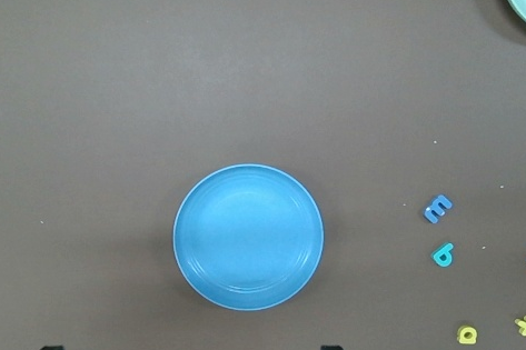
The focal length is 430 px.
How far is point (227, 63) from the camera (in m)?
0.561
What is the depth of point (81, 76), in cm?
56.2
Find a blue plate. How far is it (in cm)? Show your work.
Pixel: (248, 231)
Edges: (174, 237), (323, 237)
Size in pixels = 323 - 174 = 149 px
True size ≈ 19.6 cm
Depth = focal length × true size / size in pixels = 430 × 19.6 / 149 = 56.6 cm
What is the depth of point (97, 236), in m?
0.589
